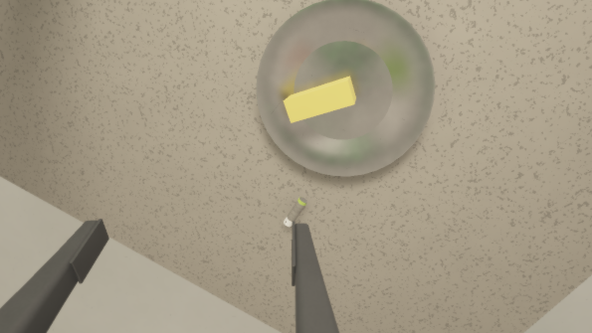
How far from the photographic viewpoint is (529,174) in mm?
446

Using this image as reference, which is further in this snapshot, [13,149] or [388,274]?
[13,149]

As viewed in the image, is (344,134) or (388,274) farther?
(388,274)

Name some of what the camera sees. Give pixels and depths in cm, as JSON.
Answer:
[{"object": "block", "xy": [320, 99], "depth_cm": 41.8}, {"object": "battery", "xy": [295, 212], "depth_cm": 52.0}, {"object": "plate", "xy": [374, 73], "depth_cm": 43.6}]

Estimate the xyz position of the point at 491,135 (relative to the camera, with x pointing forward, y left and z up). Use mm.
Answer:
(439, -243, 39)

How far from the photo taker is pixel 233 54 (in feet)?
1.533

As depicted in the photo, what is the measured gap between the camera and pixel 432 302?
54.5 cm

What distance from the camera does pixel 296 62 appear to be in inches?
17.62

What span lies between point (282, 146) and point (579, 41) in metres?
0.359

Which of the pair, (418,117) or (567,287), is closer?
(418,117)

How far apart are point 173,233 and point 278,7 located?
0.402m

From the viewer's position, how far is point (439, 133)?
0.450 meters

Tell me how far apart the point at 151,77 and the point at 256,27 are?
0.174 m

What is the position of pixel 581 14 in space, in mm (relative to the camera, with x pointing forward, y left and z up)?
(375, -304, 162)

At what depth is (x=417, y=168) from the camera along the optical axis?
473 millimetres

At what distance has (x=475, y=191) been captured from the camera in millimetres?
468

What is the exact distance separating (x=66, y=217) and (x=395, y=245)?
201.7cm

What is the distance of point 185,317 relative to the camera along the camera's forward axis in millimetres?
2030
